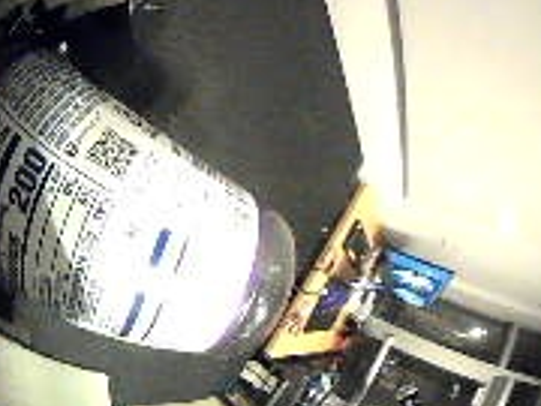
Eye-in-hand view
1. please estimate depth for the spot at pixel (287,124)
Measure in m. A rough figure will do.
About 0.46 m.
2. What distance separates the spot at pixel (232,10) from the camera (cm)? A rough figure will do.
I'd say 30 cm.
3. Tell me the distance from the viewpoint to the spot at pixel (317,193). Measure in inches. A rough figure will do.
24 in, roughly.
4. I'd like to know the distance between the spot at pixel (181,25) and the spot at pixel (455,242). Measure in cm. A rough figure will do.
Around 125 cm, point to point.
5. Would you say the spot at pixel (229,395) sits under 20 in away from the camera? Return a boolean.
false
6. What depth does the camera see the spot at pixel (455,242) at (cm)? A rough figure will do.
Depth: 86 cm.
